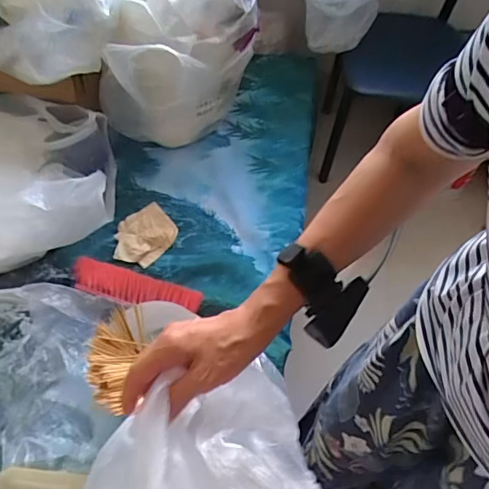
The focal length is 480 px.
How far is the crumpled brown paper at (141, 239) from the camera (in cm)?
101.3
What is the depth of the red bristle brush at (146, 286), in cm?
93.2
